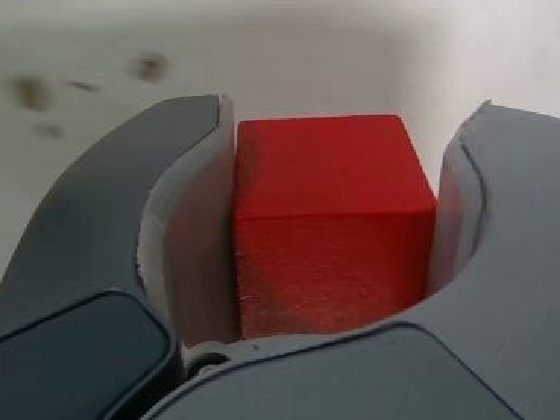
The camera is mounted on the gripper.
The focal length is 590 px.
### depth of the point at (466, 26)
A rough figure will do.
~164 millimetres

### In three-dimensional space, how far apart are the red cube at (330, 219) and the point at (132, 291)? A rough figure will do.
~41 millimetres

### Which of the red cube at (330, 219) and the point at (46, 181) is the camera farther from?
The point at (46, 181)

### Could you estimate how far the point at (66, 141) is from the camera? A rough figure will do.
~186 millimetres

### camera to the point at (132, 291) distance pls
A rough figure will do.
~74 millimetres

